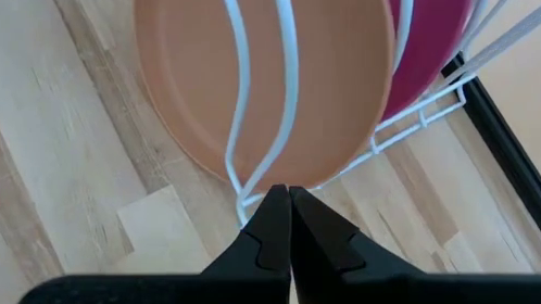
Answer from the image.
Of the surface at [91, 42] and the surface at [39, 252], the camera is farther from the surface at [91, 42].
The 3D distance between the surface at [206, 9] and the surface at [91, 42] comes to 110 millimetres.
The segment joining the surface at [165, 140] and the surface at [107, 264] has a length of 97 millimetres.
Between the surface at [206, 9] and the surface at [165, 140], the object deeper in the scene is the surface at [165, 140].
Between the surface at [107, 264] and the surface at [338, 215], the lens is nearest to the surface at [338, 215].
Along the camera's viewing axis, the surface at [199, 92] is 253 millimetres out.
